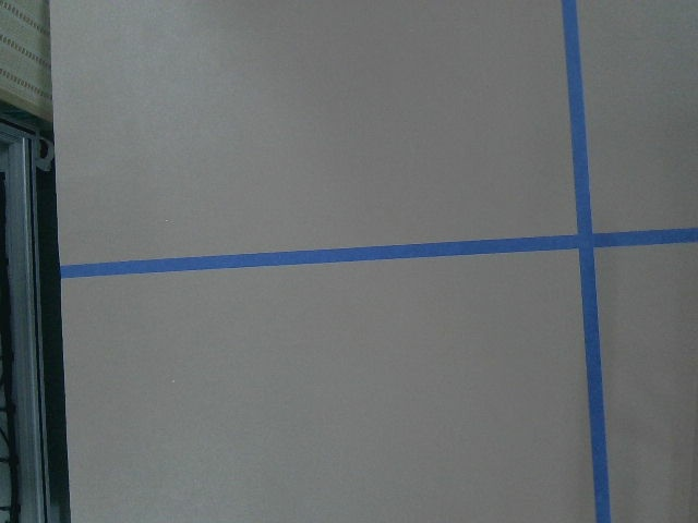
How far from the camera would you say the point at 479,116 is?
1.202ft

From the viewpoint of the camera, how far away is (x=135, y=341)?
0.39m

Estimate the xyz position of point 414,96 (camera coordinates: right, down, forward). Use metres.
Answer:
(0.048, -0.123, 0.372)

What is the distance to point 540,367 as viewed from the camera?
0.36m

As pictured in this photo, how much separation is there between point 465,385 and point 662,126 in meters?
0.23

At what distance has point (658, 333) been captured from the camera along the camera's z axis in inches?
13.75

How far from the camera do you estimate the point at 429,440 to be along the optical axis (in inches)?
14.37

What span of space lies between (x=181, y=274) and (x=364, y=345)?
0.15 metres

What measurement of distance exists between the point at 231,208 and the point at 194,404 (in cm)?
15.1

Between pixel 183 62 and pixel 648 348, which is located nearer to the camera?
pixel 648 348

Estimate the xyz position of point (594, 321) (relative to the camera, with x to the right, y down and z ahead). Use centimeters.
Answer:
(17.1, 4.0, 35.4)

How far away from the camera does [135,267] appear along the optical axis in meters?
0.39

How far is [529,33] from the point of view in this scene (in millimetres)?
363

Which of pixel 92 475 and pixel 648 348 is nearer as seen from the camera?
pixel 648 348

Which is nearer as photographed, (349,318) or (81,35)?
(349,318)

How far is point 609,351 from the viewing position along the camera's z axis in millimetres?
353

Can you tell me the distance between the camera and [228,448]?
38.1 centimetres

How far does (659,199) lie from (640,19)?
0.422 ft

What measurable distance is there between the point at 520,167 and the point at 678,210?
0.364ft

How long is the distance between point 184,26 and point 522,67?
257mm

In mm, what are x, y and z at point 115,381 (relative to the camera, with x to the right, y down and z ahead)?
(-181, 91, 391)
